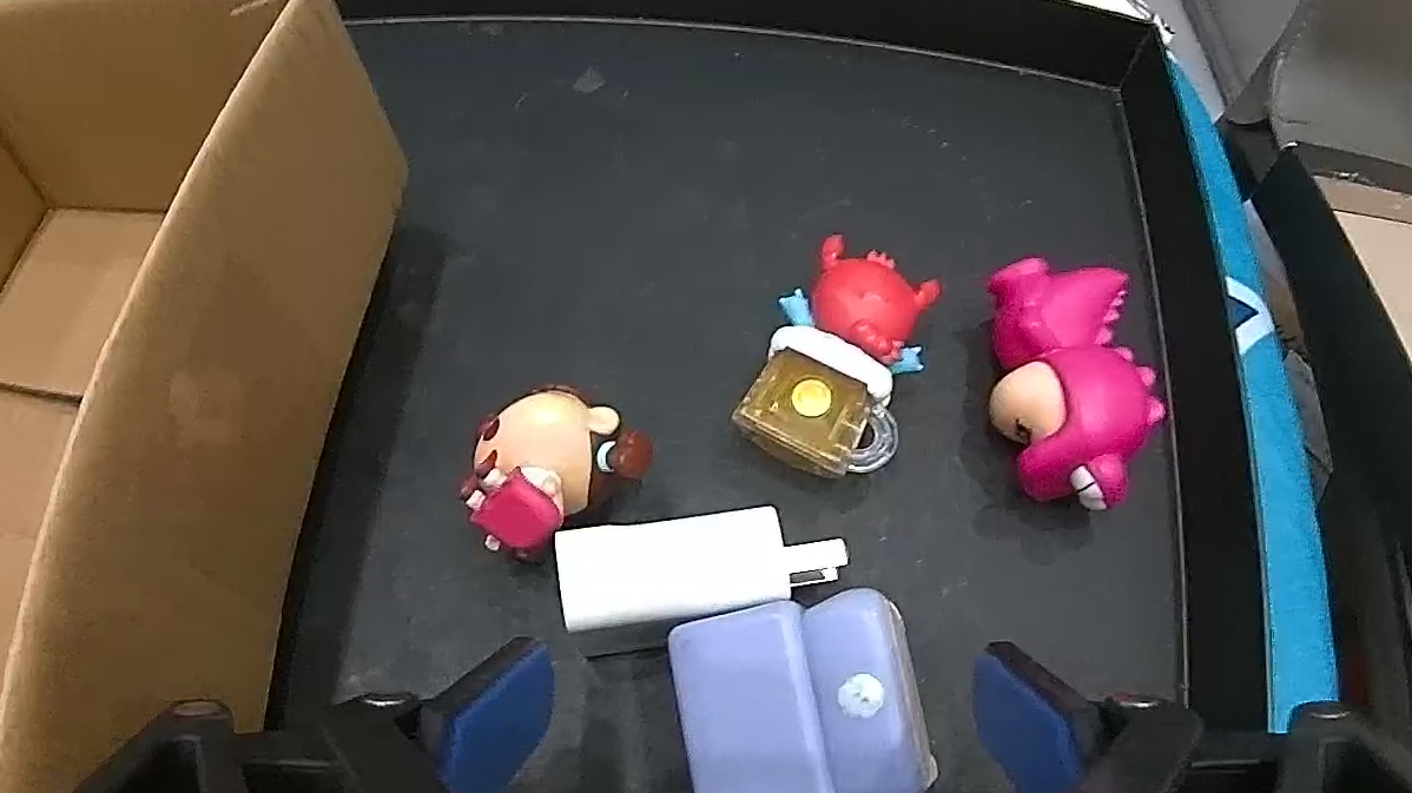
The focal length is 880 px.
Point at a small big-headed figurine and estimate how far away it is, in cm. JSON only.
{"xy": [552, 455], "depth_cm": 18.9}
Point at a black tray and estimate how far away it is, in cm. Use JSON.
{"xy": [637, 136], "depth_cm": 26.6}
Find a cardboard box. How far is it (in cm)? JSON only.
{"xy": [93, 242], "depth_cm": 22.3}
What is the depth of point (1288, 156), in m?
0.30
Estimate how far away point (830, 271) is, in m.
0.23
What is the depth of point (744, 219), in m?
0.26
